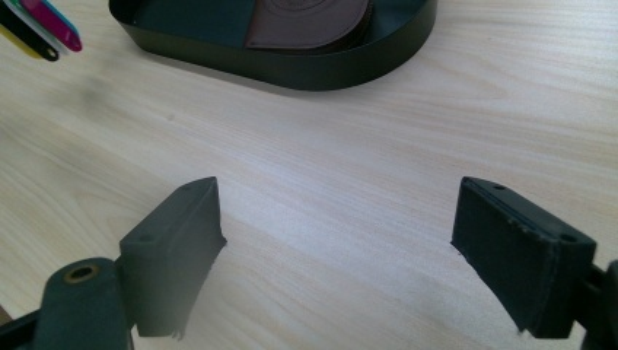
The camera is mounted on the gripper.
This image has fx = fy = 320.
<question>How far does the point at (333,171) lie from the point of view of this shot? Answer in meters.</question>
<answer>I'd say 0.181 meters.</answer>
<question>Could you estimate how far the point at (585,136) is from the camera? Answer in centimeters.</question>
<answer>The point at (585,136) sits about 15.9 centimeters away.</answer>
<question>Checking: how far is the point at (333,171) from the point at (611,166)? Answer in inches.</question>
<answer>Estimated: 5.3 inches.</answer>
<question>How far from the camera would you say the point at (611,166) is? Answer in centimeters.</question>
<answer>14.9 centimeters from the camera.</answer>
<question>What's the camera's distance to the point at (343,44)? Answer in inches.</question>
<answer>The camera is 7.8 inches from the point at (343,44).</answer>
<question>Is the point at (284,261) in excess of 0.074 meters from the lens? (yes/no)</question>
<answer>Yes.</answer>
